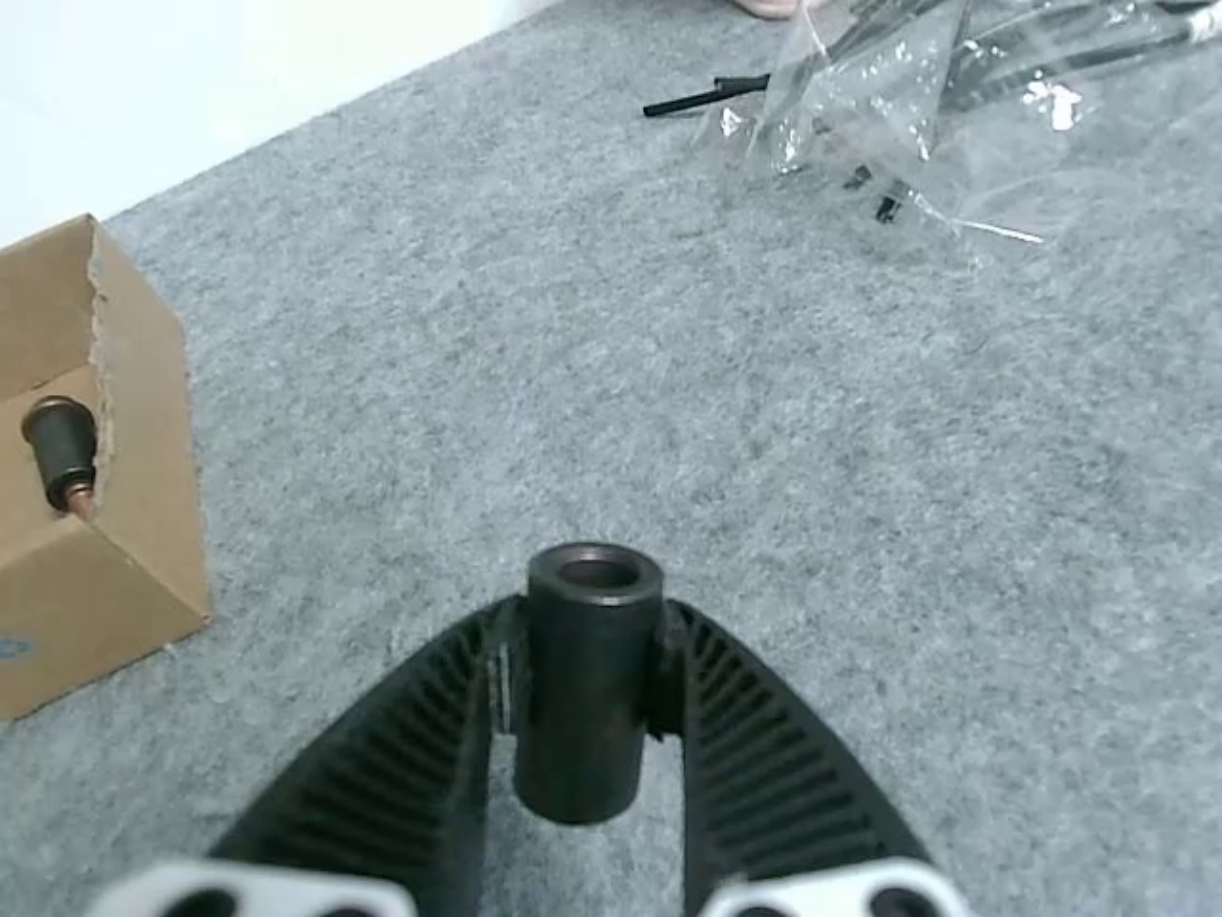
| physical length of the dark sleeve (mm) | 42 |
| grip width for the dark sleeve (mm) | 20 |
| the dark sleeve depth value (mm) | 125 |
